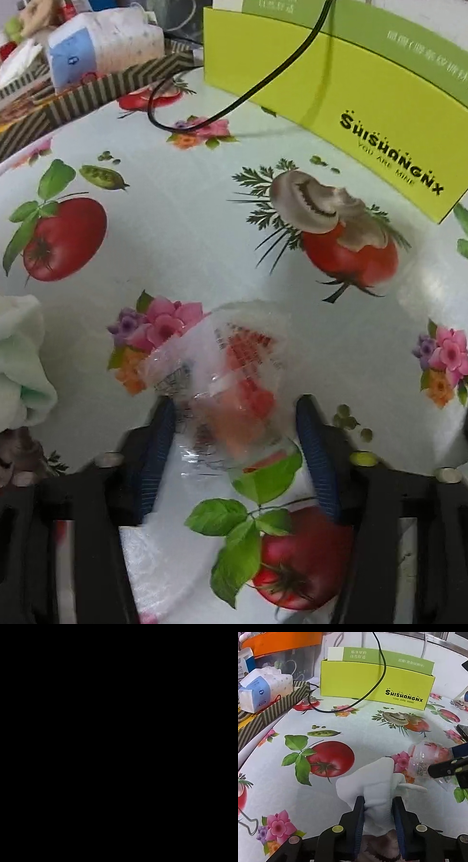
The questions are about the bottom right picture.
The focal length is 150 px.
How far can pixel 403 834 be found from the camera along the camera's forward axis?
68 mm

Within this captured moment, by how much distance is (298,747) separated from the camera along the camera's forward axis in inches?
8.36

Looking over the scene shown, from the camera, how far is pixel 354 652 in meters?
0.275

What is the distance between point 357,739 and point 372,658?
193 mm

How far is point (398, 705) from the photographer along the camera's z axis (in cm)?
33.8

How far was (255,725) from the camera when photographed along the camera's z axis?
0.764 feet

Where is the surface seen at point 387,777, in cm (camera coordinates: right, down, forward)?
(2.7, 2.4, 10.8)

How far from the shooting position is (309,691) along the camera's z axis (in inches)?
14.34

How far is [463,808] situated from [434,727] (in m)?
0.188

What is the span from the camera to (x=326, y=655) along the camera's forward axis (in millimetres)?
472

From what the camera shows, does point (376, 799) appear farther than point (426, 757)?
No

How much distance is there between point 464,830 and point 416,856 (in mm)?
124

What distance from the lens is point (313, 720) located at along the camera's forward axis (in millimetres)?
267

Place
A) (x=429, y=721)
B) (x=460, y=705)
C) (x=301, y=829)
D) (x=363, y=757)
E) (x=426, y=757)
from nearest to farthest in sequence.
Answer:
(x=301, y=829) < (x=426, y=757) < (x=363, y=757) < (x=429, y=721) < (x=460, y=705)

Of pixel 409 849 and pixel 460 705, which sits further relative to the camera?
pixel 460 705

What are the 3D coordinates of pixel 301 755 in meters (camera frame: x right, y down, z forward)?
(-0.075, 0.011, 0.200)

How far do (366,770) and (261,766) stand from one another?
6.40 inches

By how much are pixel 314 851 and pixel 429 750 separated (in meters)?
0.176

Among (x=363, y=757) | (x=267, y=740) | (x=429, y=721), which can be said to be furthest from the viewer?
(x=429, y=721)

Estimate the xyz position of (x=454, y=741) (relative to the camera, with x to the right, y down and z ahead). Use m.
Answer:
(0.203, -0.017, 0.243)

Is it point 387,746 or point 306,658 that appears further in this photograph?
point 306,658

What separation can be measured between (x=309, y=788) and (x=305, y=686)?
28.2 cm

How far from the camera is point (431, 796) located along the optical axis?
0.153 metres
